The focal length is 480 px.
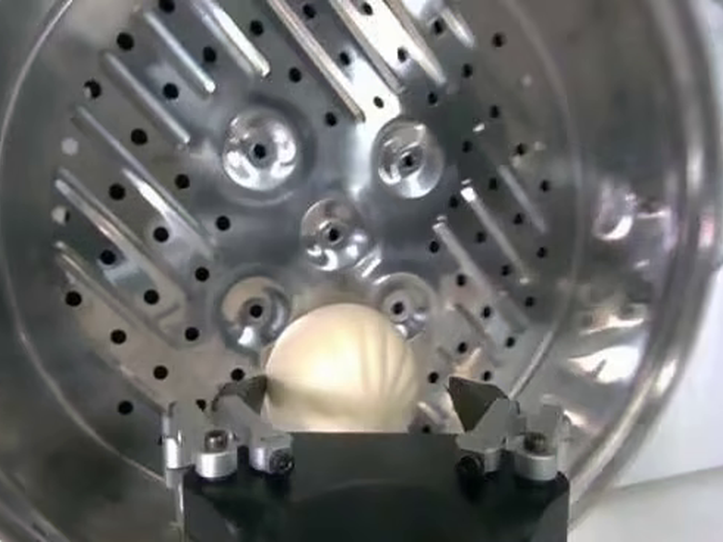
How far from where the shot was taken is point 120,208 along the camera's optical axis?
0.785 feet

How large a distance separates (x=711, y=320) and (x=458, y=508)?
577 millimetres

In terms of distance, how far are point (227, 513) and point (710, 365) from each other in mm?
641

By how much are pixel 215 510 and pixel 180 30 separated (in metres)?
0.202

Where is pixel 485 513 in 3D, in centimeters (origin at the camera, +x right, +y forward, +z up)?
(3.3, 13.1, -6.5)

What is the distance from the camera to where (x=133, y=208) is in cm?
23.8

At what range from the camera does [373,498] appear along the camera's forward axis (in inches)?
5.26

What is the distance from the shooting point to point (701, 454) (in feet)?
1.943

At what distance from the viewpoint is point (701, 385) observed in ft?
1.923

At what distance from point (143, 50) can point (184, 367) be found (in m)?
0.157

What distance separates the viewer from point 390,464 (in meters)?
0.150

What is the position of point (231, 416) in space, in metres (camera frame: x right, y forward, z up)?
(-0.045, 0.163, -0.050)

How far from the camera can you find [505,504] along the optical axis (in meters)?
0.136

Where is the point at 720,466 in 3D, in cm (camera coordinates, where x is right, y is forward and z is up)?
(41.5, 57.5, -22.6)

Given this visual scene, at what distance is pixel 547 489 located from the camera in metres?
0.143

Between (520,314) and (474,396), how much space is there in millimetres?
100

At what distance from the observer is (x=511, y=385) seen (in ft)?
0.952
